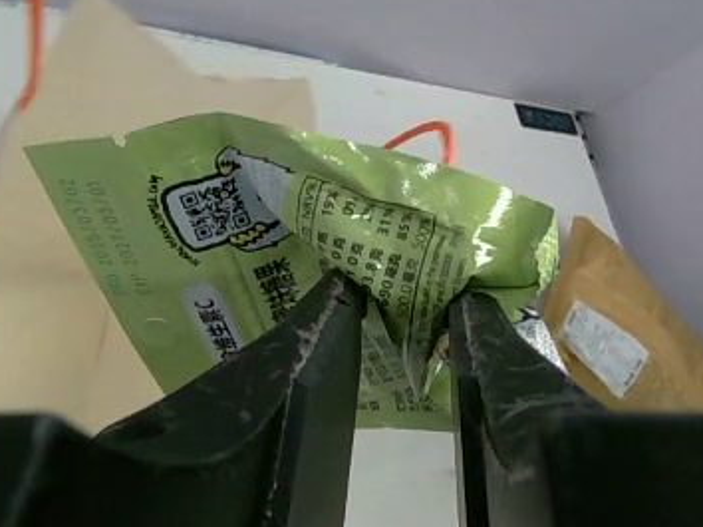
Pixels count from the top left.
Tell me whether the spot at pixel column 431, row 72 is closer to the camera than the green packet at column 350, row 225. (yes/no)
no
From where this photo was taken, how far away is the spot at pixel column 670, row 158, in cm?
around 92.8 centimetres
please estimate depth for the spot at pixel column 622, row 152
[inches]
around 38.7 inches
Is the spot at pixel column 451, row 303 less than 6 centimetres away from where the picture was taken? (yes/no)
no
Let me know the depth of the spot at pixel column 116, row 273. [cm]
around 16.8 centimetres
